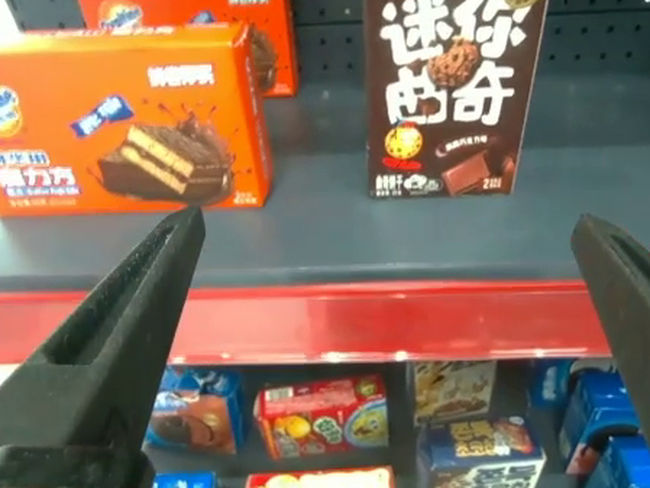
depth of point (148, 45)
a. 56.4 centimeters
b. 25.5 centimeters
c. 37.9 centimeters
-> b
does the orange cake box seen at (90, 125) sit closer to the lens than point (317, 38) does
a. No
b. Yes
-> b
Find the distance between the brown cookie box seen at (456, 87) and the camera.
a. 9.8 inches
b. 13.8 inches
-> a
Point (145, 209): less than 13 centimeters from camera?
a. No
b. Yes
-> a
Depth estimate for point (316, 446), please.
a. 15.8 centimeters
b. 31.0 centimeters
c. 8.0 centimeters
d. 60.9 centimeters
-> d
